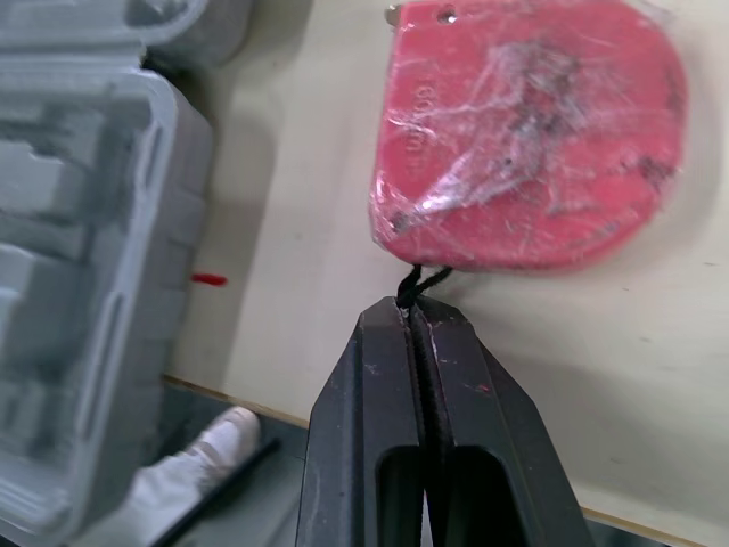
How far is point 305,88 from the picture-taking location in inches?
4.55

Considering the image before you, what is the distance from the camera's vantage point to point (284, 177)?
11.4cm

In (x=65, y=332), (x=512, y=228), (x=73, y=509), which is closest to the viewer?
(x=512, y=228)

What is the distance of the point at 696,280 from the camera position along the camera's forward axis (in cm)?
8.2

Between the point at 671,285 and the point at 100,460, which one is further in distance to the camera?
the point at 100,460

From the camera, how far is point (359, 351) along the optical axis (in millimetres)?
75

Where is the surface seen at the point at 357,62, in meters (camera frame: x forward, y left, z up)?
(0.112, 0.002, 0.054)

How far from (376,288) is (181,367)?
58 mm

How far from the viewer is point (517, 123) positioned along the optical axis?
0.082m

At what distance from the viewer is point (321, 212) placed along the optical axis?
0.110 metres

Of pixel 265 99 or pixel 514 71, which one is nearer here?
pixel 514 71

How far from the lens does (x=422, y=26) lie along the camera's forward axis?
0.092m

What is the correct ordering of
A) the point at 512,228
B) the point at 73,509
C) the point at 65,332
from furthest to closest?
the point at 65,332
the point at 73,509
the point at 512,228

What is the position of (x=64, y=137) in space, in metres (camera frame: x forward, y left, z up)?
(0.128, 0.088, 0.040)

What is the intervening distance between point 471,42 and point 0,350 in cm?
14.3

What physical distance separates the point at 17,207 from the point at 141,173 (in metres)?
0.056

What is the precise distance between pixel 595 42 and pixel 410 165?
4.0cm

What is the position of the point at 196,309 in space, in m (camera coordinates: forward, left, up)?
(0.118, 0.045, -0.009)

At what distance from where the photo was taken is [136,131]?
0.391 feet

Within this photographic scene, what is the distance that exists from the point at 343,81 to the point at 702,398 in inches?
4.07

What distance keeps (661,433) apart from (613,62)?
69 mm

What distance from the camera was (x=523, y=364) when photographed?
9.0cm

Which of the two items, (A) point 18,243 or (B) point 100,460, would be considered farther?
(A) point 18,243
